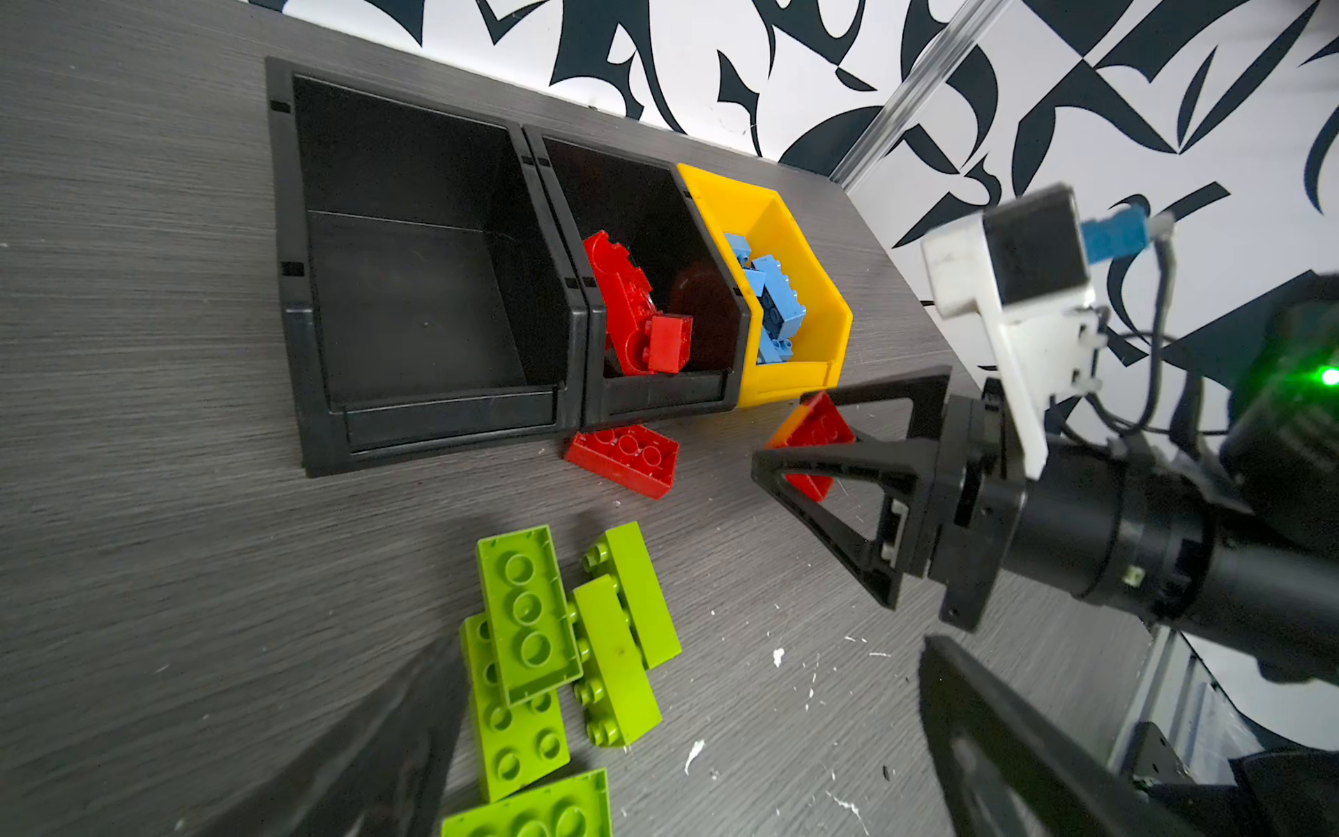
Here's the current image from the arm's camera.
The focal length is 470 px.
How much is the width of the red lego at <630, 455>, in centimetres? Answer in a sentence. The physical width of the red lego at <630, 455> comes out to 3.5 cm.
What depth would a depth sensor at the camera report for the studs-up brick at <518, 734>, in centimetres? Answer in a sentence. From where the picture was taken, the studs-up brick at <518, 734> is about 18.8 cm away.
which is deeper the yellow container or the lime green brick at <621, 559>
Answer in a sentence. Given the yellow container and the lime green brick at <621, 559>, the farther one from the lens is the yellow container.
